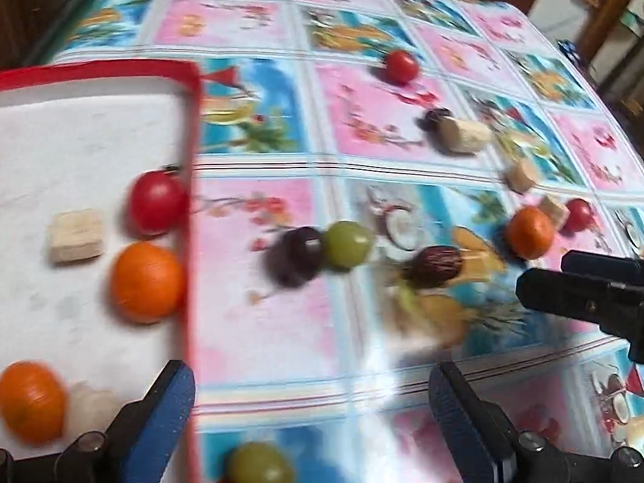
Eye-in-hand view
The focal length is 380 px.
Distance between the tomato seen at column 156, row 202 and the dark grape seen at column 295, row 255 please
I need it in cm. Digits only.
7.4
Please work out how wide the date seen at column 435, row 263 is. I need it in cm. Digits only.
2.4
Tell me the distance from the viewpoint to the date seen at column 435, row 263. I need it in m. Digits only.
0.198
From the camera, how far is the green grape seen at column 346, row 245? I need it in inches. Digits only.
7.5
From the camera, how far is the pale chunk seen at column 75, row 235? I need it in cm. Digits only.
15.4
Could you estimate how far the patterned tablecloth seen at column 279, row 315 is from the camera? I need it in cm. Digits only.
18.6
